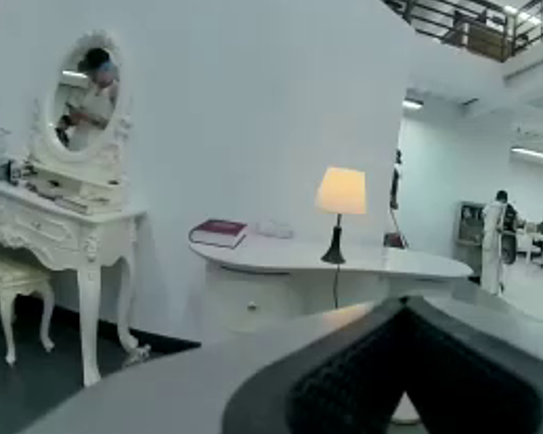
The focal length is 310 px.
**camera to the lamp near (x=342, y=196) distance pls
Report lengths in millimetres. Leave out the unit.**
1137

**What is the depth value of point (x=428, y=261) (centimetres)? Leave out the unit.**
136.0

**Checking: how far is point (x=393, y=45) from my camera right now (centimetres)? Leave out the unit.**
150.6

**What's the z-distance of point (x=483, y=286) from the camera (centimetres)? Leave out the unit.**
371.7

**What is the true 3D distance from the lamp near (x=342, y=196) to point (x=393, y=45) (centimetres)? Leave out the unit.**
103.6

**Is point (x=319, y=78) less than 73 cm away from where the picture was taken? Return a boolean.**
false

